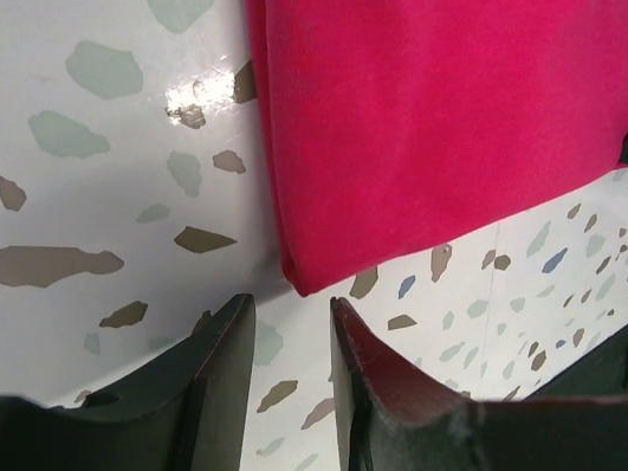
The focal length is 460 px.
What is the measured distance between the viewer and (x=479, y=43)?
14.3cm

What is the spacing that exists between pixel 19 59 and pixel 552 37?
0.160 m

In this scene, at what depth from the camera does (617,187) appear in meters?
0.249

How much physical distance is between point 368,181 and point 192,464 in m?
0.095

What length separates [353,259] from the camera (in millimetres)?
155

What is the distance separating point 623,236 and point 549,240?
0.269ft

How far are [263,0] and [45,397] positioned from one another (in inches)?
4.89

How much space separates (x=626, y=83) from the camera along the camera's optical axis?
19.1cm

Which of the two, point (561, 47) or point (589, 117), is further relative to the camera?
point (589, 117)

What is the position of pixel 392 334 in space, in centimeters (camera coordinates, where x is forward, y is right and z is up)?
(20.5, 3.5, -4.4)

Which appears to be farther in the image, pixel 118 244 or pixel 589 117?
pixel 589 117

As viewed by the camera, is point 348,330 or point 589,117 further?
point 589,117

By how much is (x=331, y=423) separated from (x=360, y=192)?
0.123 metres

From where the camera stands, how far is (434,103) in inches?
5.72

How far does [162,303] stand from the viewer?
138 mm

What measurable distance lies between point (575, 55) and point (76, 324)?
0.191 m

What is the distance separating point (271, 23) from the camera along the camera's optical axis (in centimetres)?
10.8

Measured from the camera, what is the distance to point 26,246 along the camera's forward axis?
0.111 meters

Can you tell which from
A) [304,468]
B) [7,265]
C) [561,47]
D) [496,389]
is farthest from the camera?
[496,389]

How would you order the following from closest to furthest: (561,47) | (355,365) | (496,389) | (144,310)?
(355,365) → (144,310) → (561,47) → (496,389)

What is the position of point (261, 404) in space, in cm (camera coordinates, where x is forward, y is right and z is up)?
(18.2, -2.0, -6.6)

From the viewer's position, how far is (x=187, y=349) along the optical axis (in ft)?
0.321

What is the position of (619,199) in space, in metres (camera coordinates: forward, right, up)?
(0.256, 0.172, 0.020)
